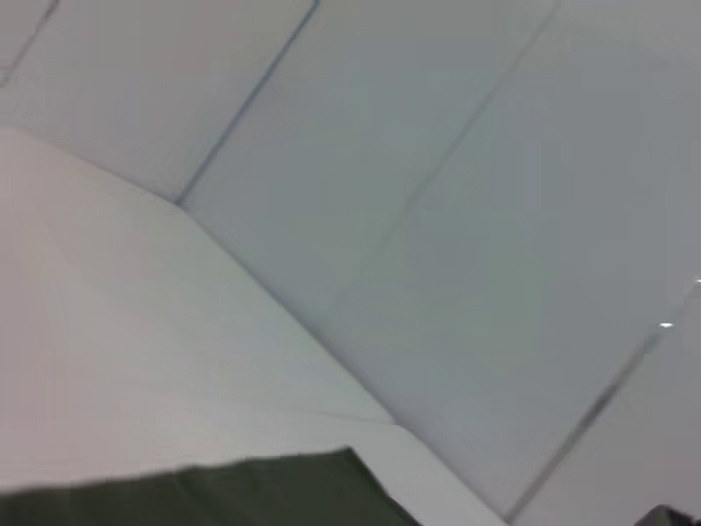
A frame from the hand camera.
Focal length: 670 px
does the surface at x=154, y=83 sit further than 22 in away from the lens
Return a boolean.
True
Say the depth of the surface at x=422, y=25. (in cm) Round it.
Around 109 cm.
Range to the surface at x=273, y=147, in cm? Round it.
Around 118 cm.
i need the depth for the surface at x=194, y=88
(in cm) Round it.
Around 112 cm.
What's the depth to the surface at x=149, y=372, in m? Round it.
Around 0.55 m.
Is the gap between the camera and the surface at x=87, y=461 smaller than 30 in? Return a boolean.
True
